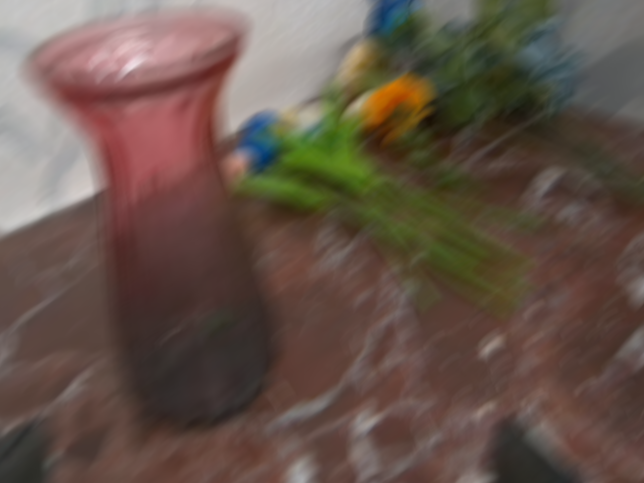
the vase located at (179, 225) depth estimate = 0.235 m
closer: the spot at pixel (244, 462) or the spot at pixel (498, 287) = The spot at pixel (244, 462)
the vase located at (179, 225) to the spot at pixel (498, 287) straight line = 0.267 m
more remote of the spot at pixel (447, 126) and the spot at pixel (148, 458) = The spot at pixel (447, 126)
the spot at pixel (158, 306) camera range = 0.254 m
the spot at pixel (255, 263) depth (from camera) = 0.291 m
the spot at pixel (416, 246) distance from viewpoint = 0.435 m
